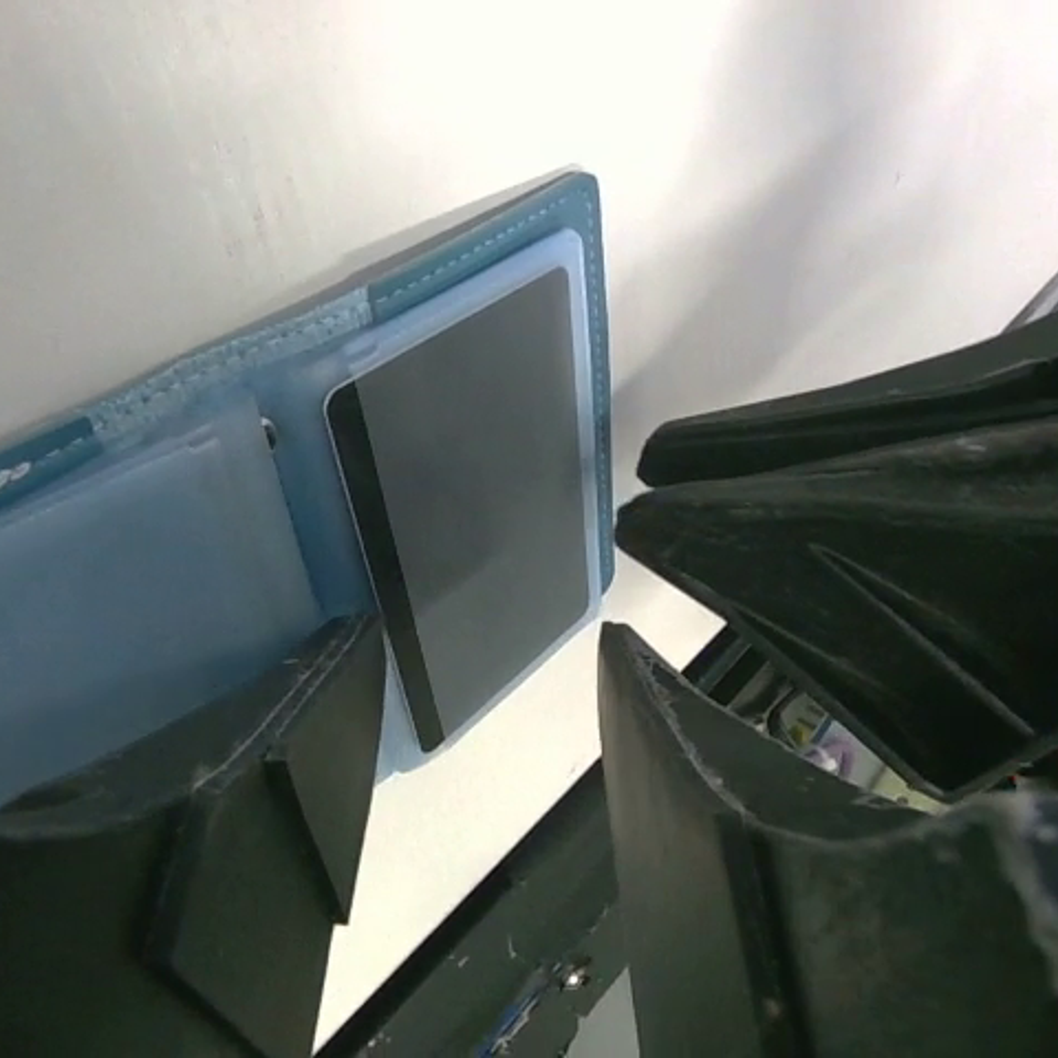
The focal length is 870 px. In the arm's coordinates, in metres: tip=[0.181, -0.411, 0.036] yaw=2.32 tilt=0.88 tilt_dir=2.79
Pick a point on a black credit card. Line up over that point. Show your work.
Black credit card: pixel (472, 497)
Where the gripper would land: (420, 591)
Gap right in the picture ≈ 0.014 m
Gap up in the picture ≈ 0.015 m
Picture right, in the arm's axes = (cos(yaw), sin(yaw)) = (cos(2.32), sin(2.32)) = (-0.681, 0.732)
Picture up, in the arm's axes = (-sin(yaw), cos(yaw)) = (-0.732, -0.681)
Move = gap right × picture right + gap up × picture up = 0.014 × (-0.681, 0.732) + 0.015 × (-0.732, -0.681) = (-0.021, 0.000) m
Target = tip + move = (0.181, -0.411) + (-0.021, 0.000) = (0.160, -0.411) m
Distance to move = √((-0.021)² + 0.000²) = 0.021 m
Lined up to begin with (within 0.02 m)? 0.021 ≥ 0.02, so no
